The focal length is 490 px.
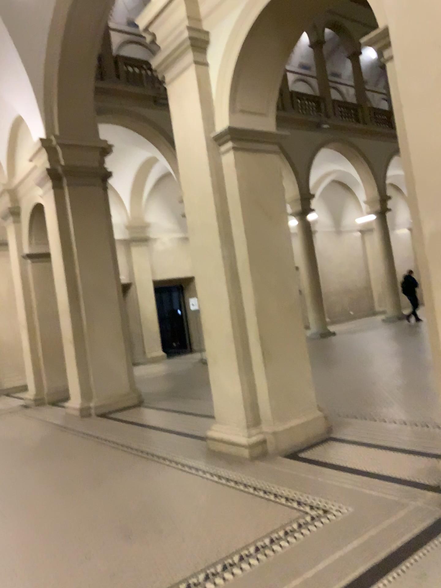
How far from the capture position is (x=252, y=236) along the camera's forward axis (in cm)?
488

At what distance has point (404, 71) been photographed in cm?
308

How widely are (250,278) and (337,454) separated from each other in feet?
6.06

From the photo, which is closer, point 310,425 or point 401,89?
point 401,89

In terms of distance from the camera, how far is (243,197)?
490cm

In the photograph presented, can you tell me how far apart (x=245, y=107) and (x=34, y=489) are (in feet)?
14.0

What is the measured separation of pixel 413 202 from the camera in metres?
3.35

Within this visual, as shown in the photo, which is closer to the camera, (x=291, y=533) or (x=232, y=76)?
(x=291, y=533)

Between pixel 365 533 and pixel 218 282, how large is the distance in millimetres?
2559

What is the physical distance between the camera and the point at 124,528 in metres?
3.60

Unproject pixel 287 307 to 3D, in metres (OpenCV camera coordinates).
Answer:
(0.67, 0.20, 4.87)

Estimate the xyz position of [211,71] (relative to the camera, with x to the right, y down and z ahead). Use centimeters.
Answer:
(-8, -213, 484)

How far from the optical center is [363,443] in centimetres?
473

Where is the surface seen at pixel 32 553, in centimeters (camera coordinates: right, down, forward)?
(-130, 185, 341)

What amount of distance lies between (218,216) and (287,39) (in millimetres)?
1808

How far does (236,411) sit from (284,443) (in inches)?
22.0

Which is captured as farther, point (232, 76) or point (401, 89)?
point (232, 76)

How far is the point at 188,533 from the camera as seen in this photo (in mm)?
3387

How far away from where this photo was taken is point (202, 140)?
16.2 feet

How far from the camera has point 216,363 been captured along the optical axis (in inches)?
196

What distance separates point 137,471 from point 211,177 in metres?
3.00
